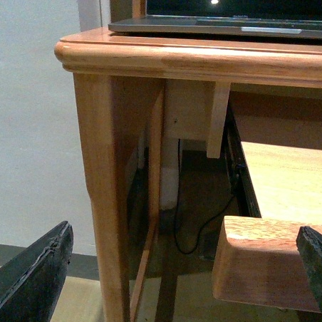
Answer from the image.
Question: What's the lateral misalignment of the desk leg seen at (106, 214) relative to the jaws?
A. right 76mm
B. left 76mm
Answer: B.

Question: How much more forward travel do the fingers need to be level with the desk leg seen at (106, 214)?
A. 211mm
B. 437mm
C. 630mm
D. 304mm
Answer: A.

